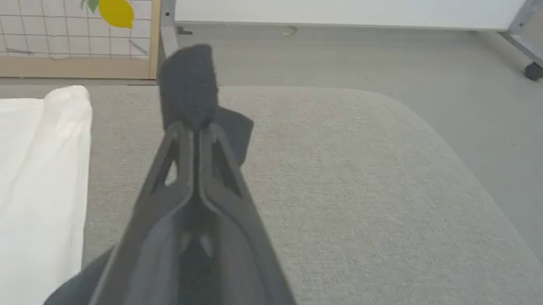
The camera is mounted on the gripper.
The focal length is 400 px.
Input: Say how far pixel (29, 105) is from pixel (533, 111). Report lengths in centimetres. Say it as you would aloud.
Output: one hundred thirty-five centimetres
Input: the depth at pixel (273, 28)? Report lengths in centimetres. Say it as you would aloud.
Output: one hundred twenty-nine centimetres
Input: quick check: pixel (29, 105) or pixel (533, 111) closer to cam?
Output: pixel (29, 105)
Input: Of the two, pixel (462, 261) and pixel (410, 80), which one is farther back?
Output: pixel (410, 80)
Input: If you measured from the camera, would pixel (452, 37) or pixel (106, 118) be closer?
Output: pixel (106, 118)
